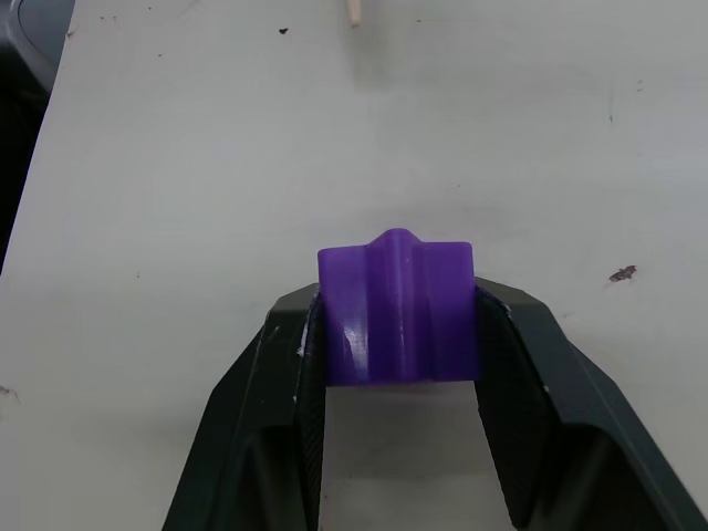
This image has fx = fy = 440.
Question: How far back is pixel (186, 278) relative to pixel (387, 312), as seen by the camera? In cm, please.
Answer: 2.9 cm.

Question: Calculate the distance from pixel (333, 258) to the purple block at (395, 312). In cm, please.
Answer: 1.7 cm.

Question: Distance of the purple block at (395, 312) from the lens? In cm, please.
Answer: 8.1 cm.

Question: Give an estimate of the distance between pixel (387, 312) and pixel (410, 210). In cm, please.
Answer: 4.0 cm.

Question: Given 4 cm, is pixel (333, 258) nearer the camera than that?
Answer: No.

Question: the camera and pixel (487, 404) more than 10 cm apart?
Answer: No.

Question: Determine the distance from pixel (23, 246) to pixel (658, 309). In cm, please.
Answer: 16.6 cm.

